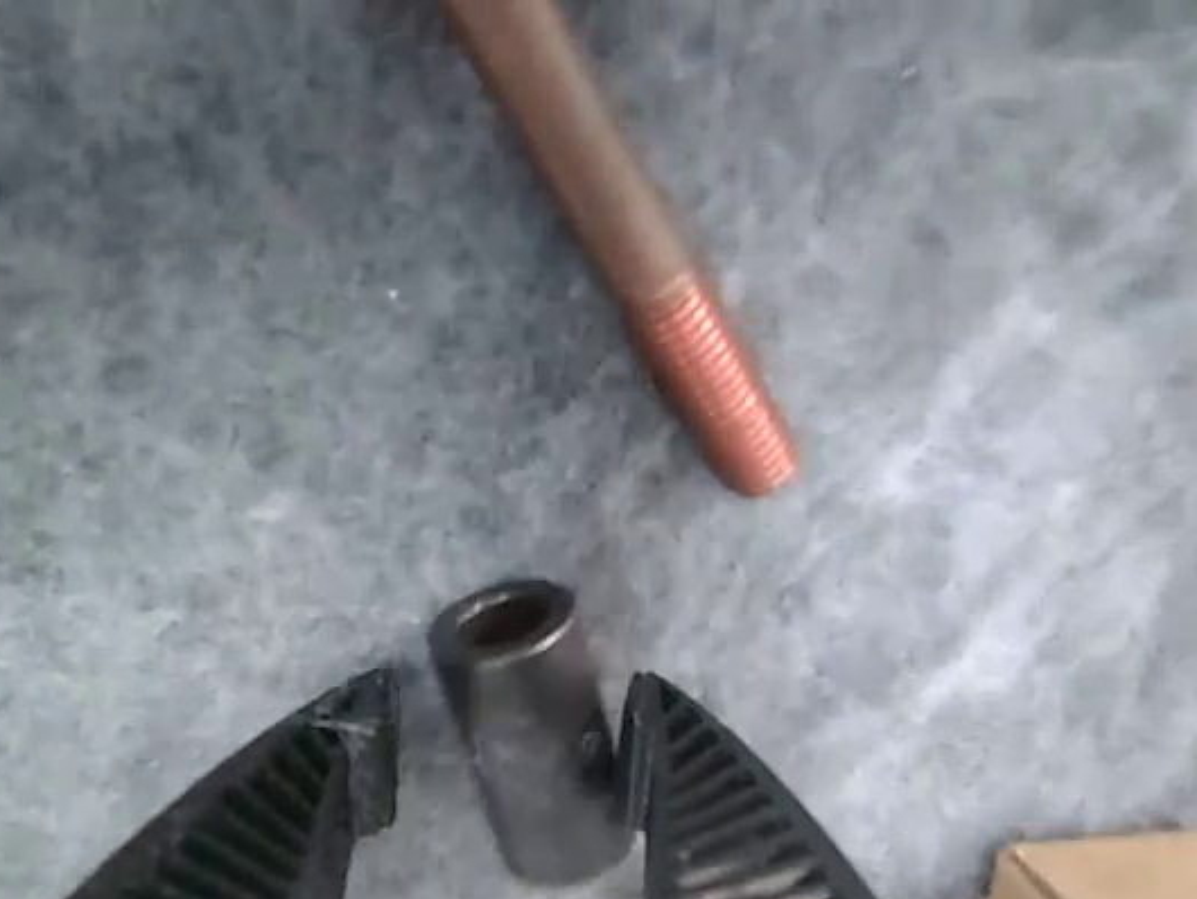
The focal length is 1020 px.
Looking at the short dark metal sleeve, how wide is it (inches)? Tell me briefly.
Somewhere near 0.7 in.

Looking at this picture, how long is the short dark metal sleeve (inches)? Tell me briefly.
About 1.5 in.

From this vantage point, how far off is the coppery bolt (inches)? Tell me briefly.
About 4.4 in from the camera.

